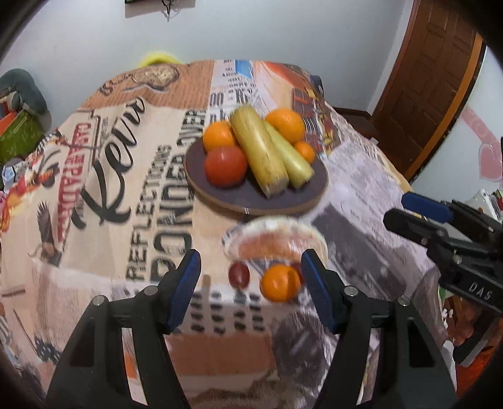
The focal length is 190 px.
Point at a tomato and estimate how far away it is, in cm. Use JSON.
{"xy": [226, 165], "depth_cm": 20.5}
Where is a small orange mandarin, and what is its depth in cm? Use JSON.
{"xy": [280, 283], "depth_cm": 15.2}
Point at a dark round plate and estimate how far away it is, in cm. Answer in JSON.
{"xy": [247, 199], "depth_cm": 21.8}
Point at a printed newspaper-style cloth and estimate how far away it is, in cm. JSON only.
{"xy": [103, 213], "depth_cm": 18.6}
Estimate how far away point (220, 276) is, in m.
0.173
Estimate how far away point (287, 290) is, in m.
0.150
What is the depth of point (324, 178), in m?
0.247
